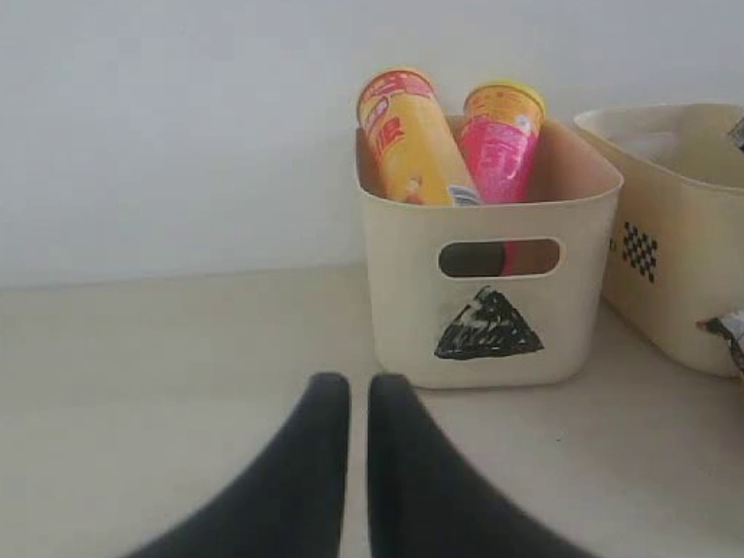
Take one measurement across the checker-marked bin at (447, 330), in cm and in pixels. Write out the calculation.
True size: about 15.4 cm
Opposite edges: (368, 262), (605, 249)
Size in the image = sqrt((605 - 368)^2 + (262 - 249)^2) = 237 px
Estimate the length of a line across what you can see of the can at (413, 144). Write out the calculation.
True size: about 6.2 cm
Opposite edges: (375, 161), (450, 129)
Size in the image = sqrt((450 - 375)^2 + (161 - 129)^2) = 82 px
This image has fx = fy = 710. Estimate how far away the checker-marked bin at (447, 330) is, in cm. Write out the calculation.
Depth = focal length * true size / size in the image = 710 * 15.4 / 237 = 46.1 cm
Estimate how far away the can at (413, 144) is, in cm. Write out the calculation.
Depth = focal length * true size / size in the image = 710 * 6.2 / 82 = 53.7 cm
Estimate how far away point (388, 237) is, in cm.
45.5
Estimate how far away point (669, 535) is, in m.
0.374
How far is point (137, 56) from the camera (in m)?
0.592
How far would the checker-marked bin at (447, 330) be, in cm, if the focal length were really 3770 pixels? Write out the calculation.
Depth = focal length * true size / size in the image = 3770 * 15.4 / 237 = 245.0 cm
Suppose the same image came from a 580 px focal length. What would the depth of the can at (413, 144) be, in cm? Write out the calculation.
Depth = focal length * true size / size in the image = 580 * 6.2 / 82 = 43.9 cm
